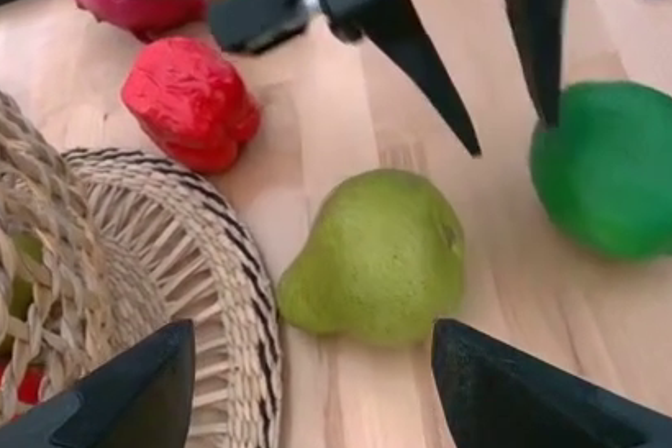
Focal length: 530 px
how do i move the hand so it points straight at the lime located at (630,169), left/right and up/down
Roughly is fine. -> 137 millimeters to the right; 16 millimeters up
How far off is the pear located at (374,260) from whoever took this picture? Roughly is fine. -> 218 millimeters
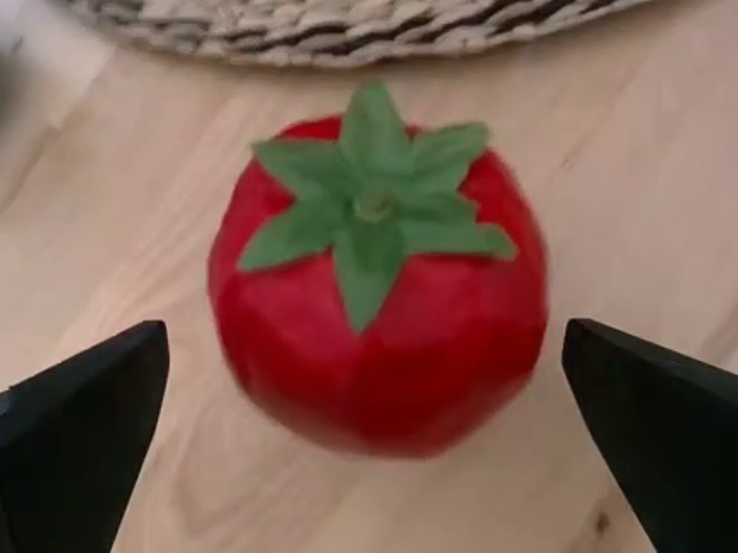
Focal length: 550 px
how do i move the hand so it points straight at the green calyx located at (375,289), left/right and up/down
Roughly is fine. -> 0 millimeters to the right; 21 millimeters up
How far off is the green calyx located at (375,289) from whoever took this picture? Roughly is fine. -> 86 millimeters
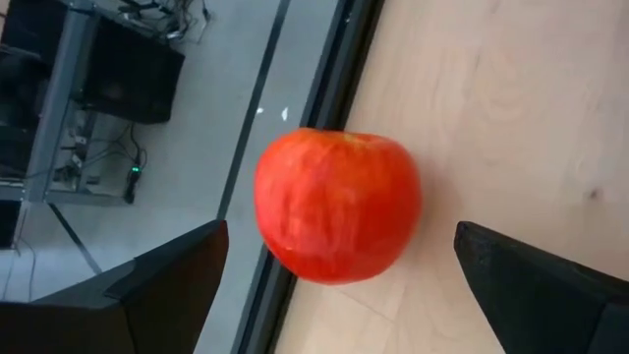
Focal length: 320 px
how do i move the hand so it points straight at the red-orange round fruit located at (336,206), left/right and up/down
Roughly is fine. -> 3 millimeters to the left; 7 millimeters up
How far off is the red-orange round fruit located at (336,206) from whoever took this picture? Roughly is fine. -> 115 millimeters
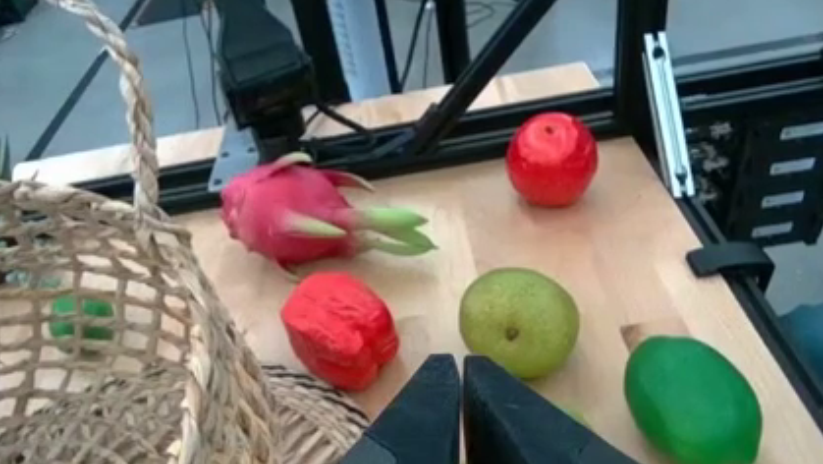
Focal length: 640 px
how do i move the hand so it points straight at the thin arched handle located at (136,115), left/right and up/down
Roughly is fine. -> 128 millimeters to the left; 29 millimeters up
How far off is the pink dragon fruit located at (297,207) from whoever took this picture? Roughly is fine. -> 534 millimeters
